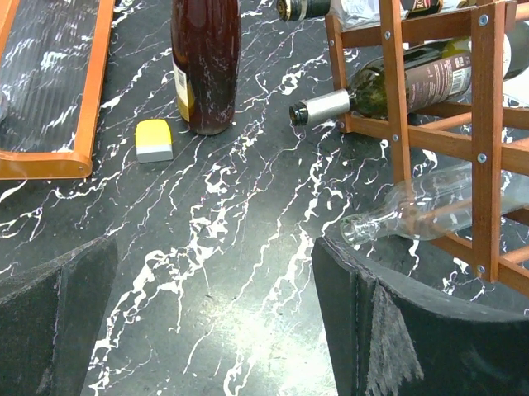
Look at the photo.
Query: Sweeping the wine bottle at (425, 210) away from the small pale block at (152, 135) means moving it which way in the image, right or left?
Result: Right.
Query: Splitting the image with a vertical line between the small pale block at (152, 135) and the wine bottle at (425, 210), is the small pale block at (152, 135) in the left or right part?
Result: Left.
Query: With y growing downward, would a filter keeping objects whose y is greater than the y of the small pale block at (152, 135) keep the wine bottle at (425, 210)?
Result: Yes.
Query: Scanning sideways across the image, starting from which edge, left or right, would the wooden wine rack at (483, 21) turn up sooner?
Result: Right.
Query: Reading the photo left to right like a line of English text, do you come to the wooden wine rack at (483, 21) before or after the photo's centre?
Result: After.
